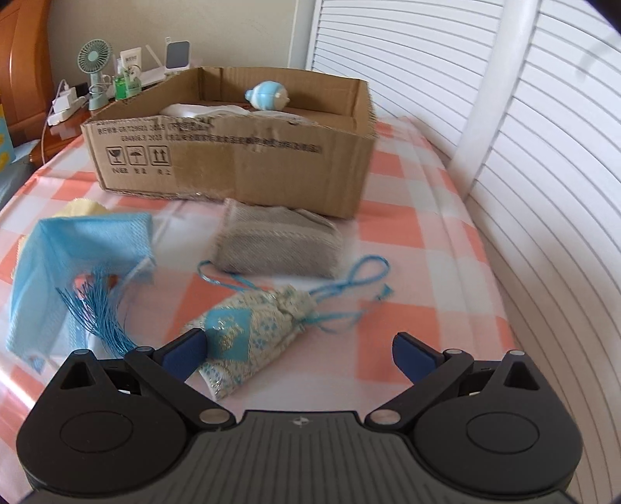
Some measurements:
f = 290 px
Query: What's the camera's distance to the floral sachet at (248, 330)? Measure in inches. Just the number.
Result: 5.3
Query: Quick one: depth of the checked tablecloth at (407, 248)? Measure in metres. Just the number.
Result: 0.215
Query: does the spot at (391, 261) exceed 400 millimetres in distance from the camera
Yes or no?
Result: No.
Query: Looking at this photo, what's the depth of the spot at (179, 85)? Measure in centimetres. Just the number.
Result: 30.5
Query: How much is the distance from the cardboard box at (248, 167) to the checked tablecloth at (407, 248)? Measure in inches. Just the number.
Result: 5.3
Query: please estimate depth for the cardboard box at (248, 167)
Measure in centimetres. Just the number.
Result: 19.7
